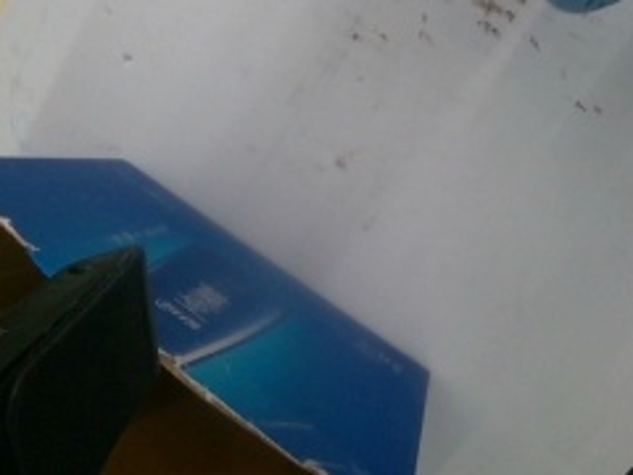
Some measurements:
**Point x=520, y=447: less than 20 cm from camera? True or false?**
false

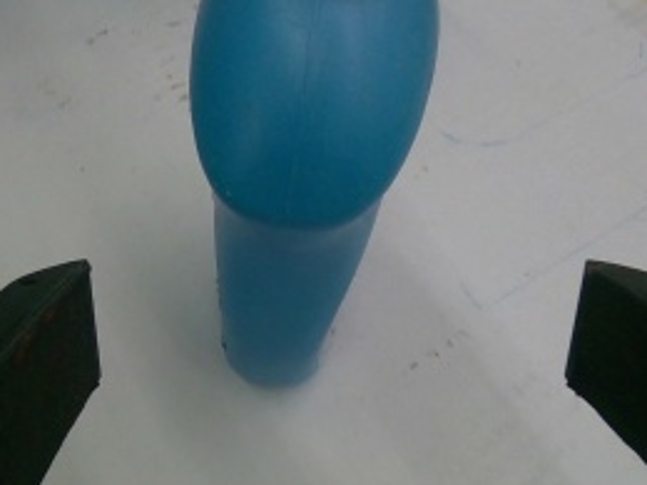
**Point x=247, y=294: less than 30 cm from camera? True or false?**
true

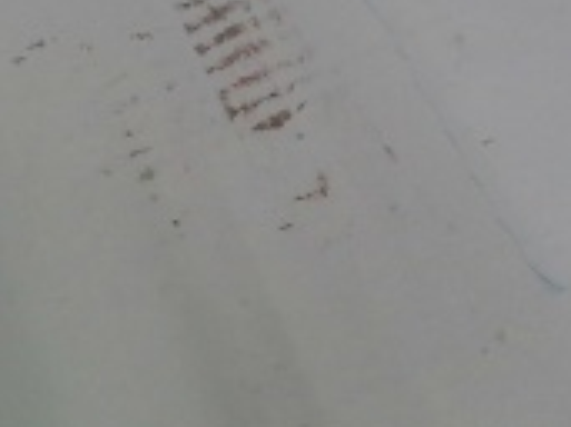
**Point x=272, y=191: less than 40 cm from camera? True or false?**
true

